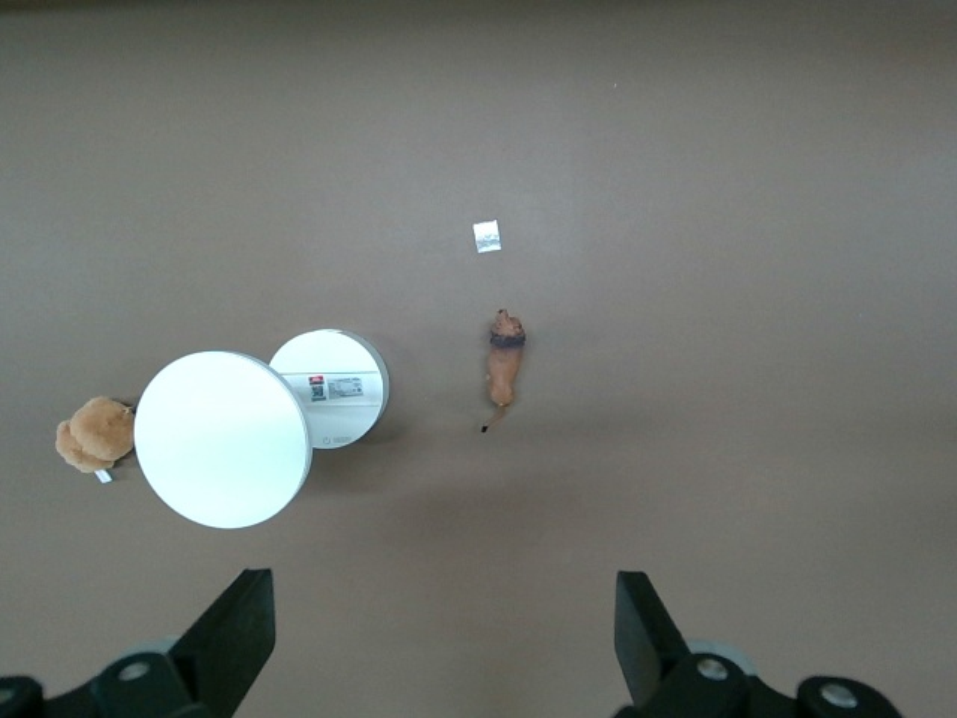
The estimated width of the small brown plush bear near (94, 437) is 3.2 inches.
